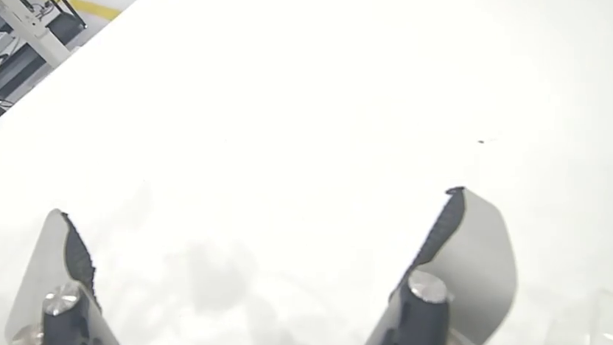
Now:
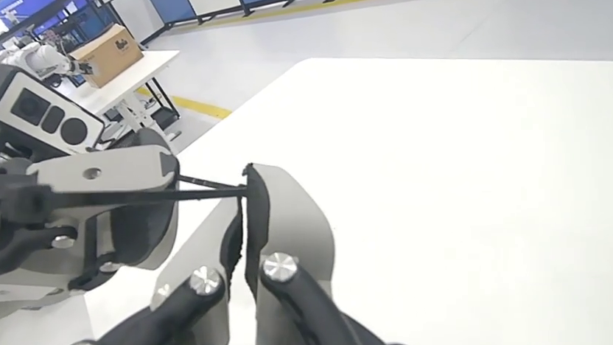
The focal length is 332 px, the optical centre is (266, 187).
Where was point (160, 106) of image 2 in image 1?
[59, 12]
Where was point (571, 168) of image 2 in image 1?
[452, 58]
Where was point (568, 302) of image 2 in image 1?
[428, 190]
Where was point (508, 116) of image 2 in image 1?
[405, 4]
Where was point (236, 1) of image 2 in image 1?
out of view
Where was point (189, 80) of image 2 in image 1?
out of view
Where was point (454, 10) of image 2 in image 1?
out of view
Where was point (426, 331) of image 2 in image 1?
[304, 232]
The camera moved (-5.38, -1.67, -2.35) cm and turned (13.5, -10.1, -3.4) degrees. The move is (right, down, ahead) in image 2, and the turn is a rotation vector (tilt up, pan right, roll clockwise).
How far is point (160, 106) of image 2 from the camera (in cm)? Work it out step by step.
In image 1: (59, 12)
Lens distortion: small
Without the rotation = (59, 12) rotated by (-13.5, 10.1, 3.4) degrees = (153, 104)
Shift in x = 153 − 160 = -7 px, too small to triangulate
Depth by eye ≈ 261.5 cm
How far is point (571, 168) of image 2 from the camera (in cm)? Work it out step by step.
In image 1: (452, 58)
Lens distortion: small
Without the rotation = (452, 58) rotated by (-13.5, 10.1, 3.4) degrees = (529, 145)
Shift in x = 529 − 571 = -42 px
Pixels from centre = 529 − 266 = 263 px
Depth = (focal length × move right − pixels from centre × move ahead) / shift = (332 × (-5.38) − 263 × (-2.35)) / (-42) = (-1786.16 − (-618.05)) / (-42) = -1168.11 / (-42) = 27.8 cm
